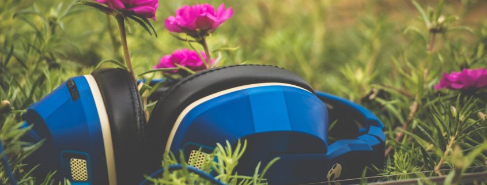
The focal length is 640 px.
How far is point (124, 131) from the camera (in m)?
0.304
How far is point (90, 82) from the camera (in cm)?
31.9
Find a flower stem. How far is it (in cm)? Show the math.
Position in the image: (125, 45)
Opposite edges: (118, 14), (135, 83)
Size in pixels = sqrt((135 - 118)^2 + (83 - 14)^2) = 71 px
Physical size: about 3.6 cm
Depth = focal length * physical size / size in pixels = 640 * 3.6 / 71 = 32.5 cm
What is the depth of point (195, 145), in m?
0.316
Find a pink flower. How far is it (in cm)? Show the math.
Position in the image: (197, 19)
Opposite edges: (164, 25), (233, 12)
Size in pixels = sqrt((233 - 164)^2 + (25 - 12)^2) = 70 px
Physical size: about 3.7 cm
Depth = focal length * physical size / size in pixels = 640 * 3.7 / 70 = 33.8 cm
